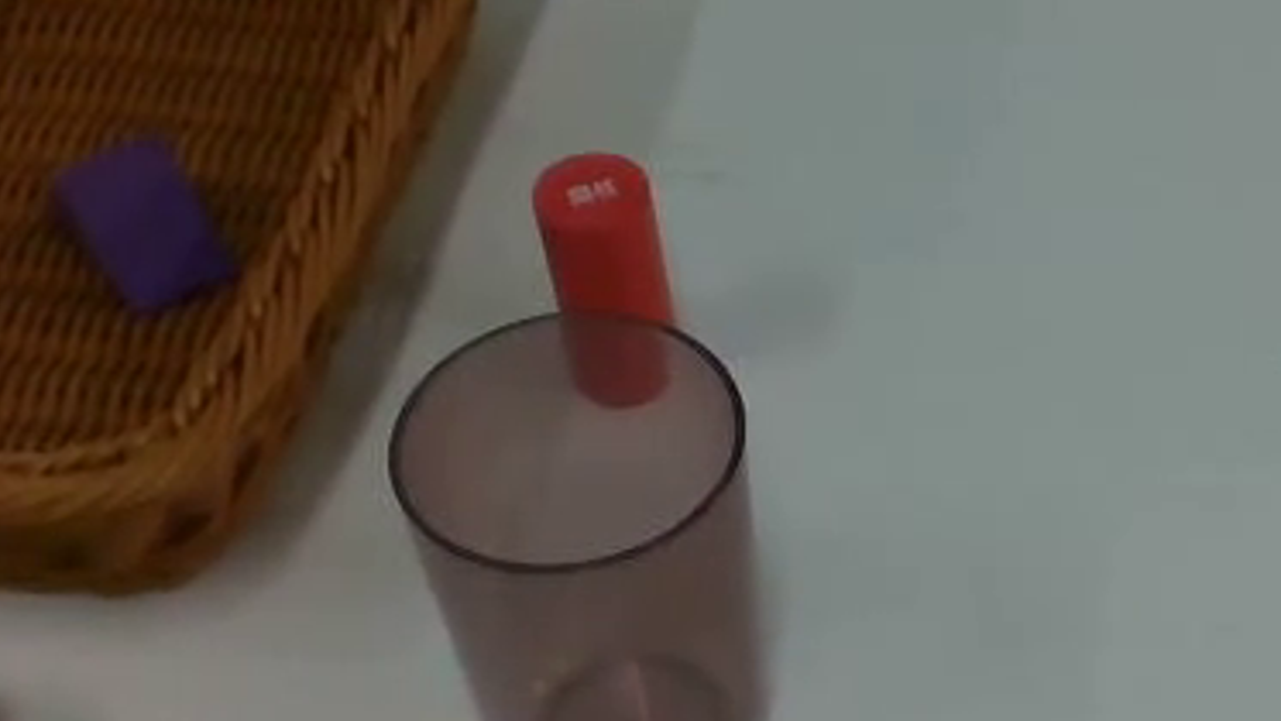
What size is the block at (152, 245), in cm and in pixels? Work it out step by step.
Real size ≈ 4.1 cm
Edge pixels: (102, 156), (183, 299)
Apparent size = √((183 − 102)² + (299 − 156)²) = 164 px
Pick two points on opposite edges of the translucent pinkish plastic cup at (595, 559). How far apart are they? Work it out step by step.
Real size ≈ 6.2 cm
Edge pixels: (428, 571), (750, 549)
Apparent size = √((750 − 428)² + (571 − 549)²) = 323 px
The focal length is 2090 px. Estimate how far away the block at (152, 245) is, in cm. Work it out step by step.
Distance from the camera = focal length × real size ÷ apparent size = 2090 × 4.1 ÷ 164 = 52.2 cm
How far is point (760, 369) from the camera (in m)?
0.56
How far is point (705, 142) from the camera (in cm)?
62.0
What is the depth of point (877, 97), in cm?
63.2
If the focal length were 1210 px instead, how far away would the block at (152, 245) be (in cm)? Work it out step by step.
Distance from the camera = focal length × real size ÷ apparent size = 1210 × 4.1 ÷ 164 = 30.2 cm
